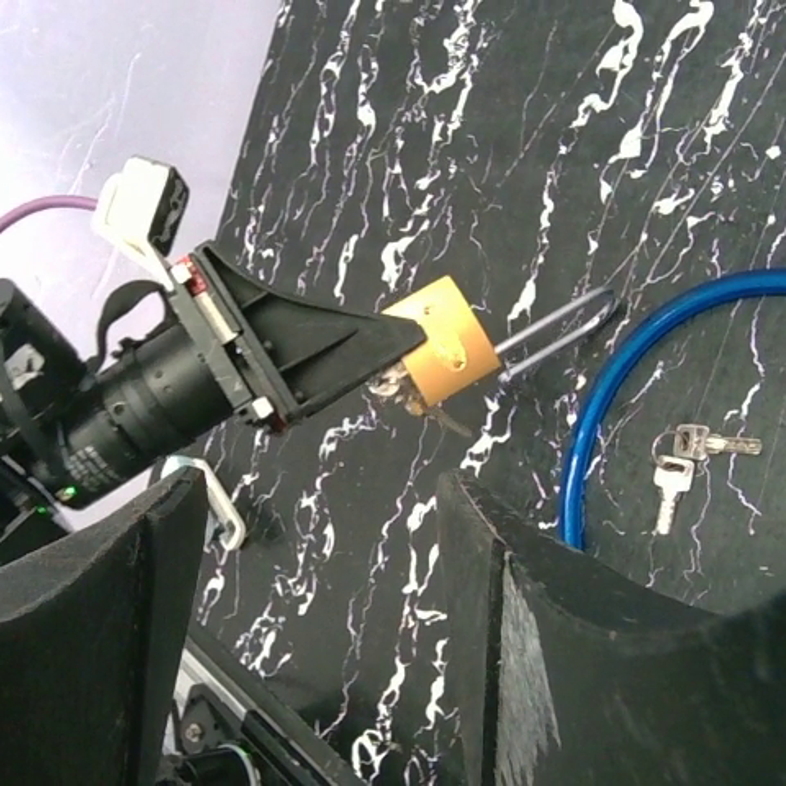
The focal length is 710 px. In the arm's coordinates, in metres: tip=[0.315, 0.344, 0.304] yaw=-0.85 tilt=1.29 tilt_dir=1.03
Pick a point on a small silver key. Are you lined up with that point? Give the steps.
Small silver key: pixel (698, 442)
Spot straight below the gripper: (758, 546)
Error right in the image ≈ -0.019 m
Error up in the image ≈ 0.054 m
Image right, in the arm's axes = (cos(yaw), sin(yaw)) = (cos(-0.85), sin(-0.85)) = (0.660, -0.751)
Image up, in the arm's axes = (-sin(yaw), cos(yaw)) = (0.751, 0.660)
Move = error right × image right + error up × image up = -0.019 × (0.660, -0.751) + 0.054 × (0.751, 0.660) = (0.028, 0.050) m
New position = tip + move = (0.315, 0.344) + (0.028, 0.050) = (0.343, 0.394) m
Length of the move = √(0.028² + 0.050²) = 0.057 m
Lined up (within 0.02 m)? 0.057 ≥ 0.02, so no
